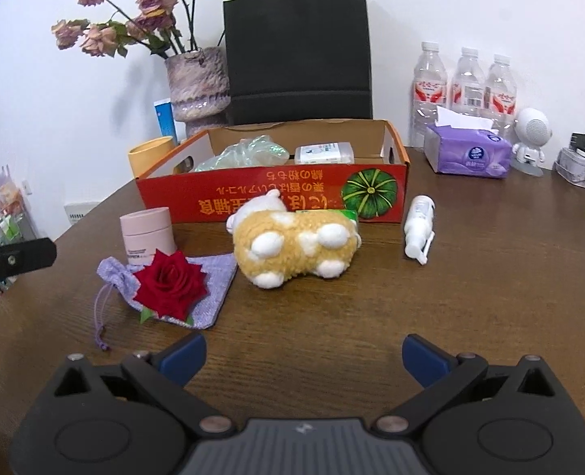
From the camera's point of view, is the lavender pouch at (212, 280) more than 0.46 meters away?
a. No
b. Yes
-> a.
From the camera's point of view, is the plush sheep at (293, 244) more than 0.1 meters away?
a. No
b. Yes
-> b.
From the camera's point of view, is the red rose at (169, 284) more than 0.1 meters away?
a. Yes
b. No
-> a.
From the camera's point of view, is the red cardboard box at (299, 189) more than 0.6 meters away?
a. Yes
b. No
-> b.
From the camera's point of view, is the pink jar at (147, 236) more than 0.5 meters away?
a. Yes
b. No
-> b.
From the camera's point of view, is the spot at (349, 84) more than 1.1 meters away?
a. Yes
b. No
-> b.
